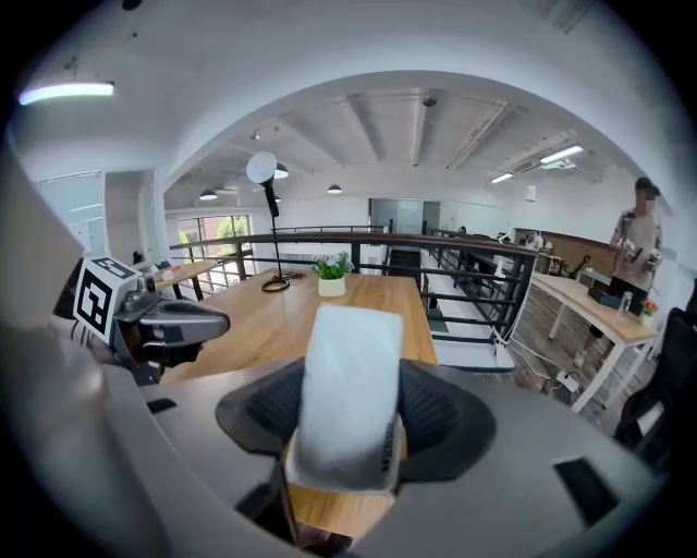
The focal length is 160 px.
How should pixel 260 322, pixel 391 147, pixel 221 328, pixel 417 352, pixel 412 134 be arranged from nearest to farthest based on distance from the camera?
pixel 221 328 → pixel 417 352 → pixel 260 322 → pixel 412 134 → pixel 391 147

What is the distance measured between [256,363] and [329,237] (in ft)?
3.168

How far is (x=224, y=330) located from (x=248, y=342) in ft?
1.064

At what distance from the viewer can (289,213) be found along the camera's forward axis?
685.2 centimetres

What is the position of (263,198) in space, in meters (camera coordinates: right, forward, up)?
(-3.625, 5.946, 3.384)

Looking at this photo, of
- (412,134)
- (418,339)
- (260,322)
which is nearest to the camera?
(418,339)

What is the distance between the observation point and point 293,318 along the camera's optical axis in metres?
0.554

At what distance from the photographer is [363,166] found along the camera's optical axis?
18.433ft

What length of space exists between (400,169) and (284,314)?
6816 mm

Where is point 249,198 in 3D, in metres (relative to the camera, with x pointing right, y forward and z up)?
(-3.790, 5.271, 3.079)

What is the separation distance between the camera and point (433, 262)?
14.149ft

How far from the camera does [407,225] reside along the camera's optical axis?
6.259 m

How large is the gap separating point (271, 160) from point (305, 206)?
677.5 cm

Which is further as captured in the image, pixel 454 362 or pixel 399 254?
pixel 399 254

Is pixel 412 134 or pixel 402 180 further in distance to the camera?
pixel 402 180

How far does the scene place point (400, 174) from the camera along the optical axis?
548.2 cm

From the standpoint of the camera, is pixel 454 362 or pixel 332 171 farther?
pixel 332 171

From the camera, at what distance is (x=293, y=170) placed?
597.6cm

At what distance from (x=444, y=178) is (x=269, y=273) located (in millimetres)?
6890

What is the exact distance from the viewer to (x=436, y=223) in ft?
19.759

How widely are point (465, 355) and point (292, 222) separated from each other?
7.574 metres

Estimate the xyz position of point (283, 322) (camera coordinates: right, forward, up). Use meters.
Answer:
(-0.229, 0.532, -0.142)

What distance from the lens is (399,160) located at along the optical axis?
5.274 metres
